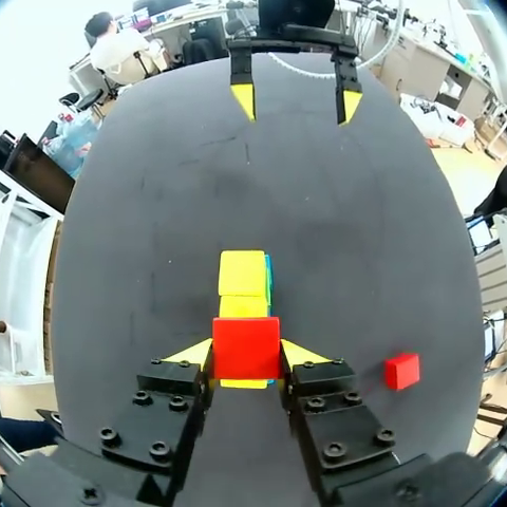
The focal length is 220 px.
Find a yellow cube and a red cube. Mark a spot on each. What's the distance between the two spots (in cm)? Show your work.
Yellow cube: pixel (241, 266), depth ≈ 15.3 cm
Red cube: pixel (246, 343), depth ≈ 9.8 cm
Offset in the image plane ≈ 3.4 cm
Depth offset = 15.3 - 9.8 = 5.5 cm
Distance = √(offset in the image plane² + depth offset²) = √(3.4² + 5.5²) = 6.5 cm
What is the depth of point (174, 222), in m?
0.272
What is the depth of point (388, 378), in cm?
18.0
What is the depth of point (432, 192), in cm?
24.4
